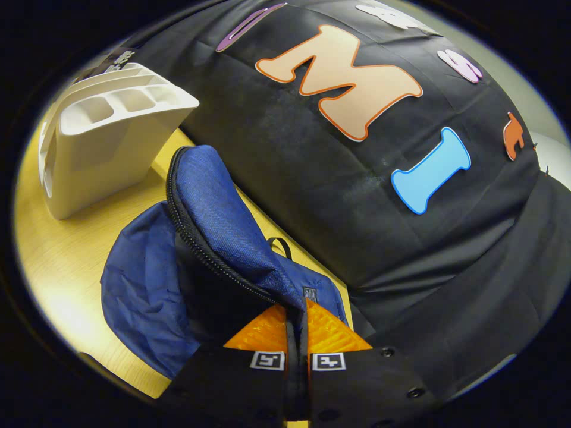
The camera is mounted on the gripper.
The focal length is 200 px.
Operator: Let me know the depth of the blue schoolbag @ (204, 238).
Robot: From the lens, the blue schoolbag @ (204, 238) is about 10.3 cm away.
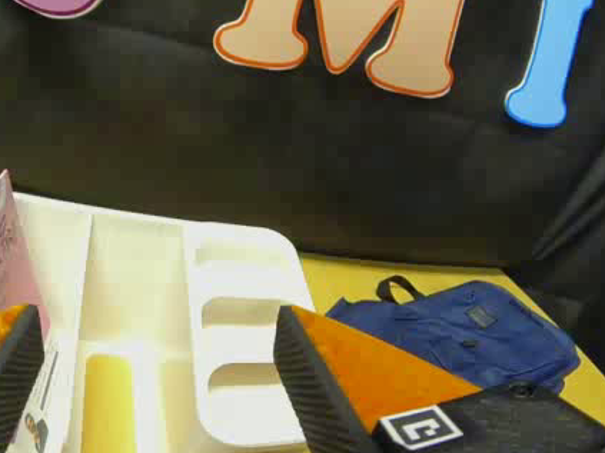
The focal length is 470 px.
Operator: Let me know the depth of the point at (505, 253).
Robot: From the lens, the point at (505, 253) is about 88.4 cm away.
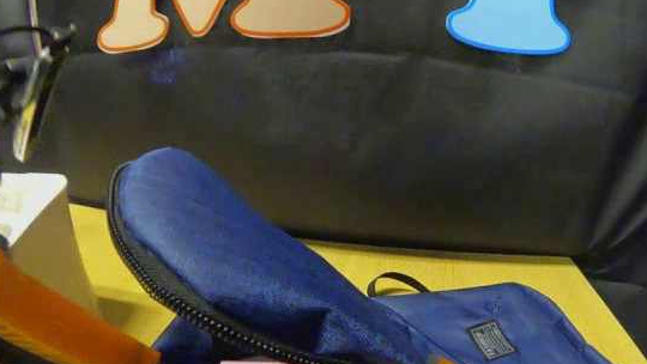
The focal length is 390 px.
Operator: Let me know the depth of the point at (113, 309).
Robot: From the lens, the point at (113, 309) is about 38.5 cm away.
